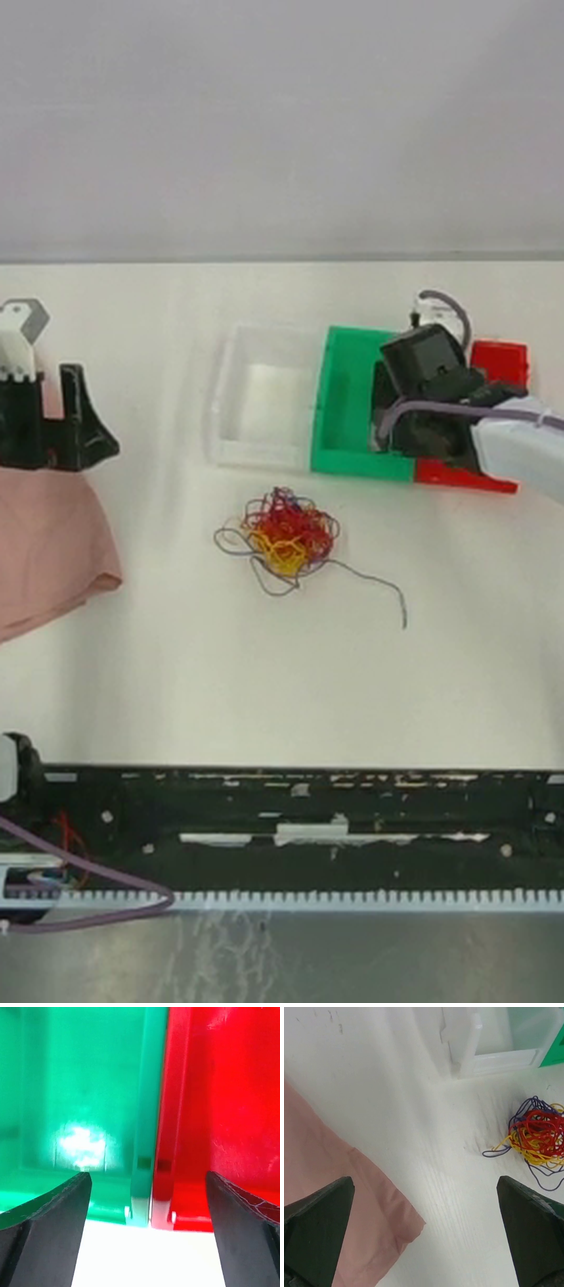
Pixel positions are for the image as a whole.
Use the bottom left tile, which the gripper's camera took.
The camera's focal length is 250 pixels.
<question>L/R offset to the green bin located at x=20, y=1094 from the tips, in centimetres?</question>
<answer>left by 9.7 centimetres</answer>
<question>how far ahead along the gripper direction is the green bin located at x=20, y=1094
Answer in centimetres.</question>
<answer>7.1 centimetres</answer>
